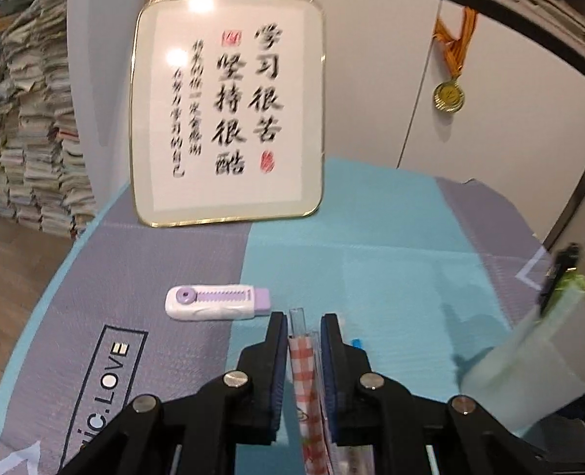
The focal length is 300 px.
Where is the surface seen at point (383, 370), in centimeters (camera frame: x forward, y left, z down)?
(18.8, -6.3, 9.4)

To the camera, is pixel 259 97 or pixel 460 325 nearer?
pixel 460 325

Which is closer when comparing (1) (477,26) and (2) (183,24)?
(2) (183,24)

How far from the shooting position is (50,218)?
34.96 inches

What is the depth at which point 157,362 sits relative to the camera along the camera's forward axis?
6.92 inches

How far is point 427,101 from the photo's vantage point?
50.4cm

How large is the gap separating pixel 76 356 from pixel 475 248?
402 mm

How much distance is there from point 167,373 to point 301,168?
0.218m

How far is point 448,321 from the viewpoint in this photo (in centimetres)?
22.3

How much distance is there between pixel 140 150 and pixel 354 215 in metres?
0.231

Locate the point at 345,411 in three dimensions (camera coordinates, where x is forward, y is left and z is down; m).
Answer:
(0.066, -0.013, 0.044)

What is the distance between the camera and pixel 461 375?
0.184 m

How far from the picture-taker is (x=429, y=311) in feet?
0.756

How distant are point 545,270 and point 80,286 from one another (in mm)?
518

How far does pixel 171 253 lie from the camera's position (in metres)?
0.252

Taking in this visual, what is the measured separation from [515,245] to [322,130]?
0.290 metres

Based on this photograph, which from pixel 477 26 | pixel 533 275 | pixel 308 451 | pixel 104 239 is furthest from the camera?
pixel 477 26

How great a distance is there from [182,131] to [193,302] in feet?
0.517

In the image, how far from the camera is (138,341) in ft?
0.607

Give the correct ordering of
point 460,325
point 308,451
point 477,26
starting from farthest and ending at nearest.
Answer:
1. point 477,26
2. point 460,325
3. point 308,451

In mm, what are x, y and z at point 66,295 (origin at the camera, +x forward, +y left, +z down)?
(199, 195, 48)

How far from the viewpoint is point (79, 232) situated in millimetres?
908

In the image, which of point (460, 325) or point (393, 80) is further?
point (393, 80)
